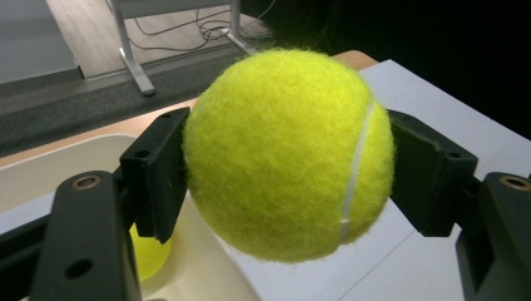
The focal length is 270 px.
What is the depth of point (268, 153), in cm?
7.5
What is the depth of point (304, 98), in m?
0.076
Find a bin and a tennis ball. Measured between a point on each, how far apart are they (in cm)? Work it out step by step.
Bin: pixel (43, 166), depth ≈ 32.7 cm
Tennis ball: pixel (288, 153), depth ≈ 7.4 cm
Gap across the image ≈ 27.6 cm
Depth gap = 32.7 - 7.4 = 25.3 cm
Straight-line distance = √(gap across the image² + depth gap²) = √(27.6² + 25.3²) = 37.4 cm
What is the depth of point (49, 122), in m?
1.276
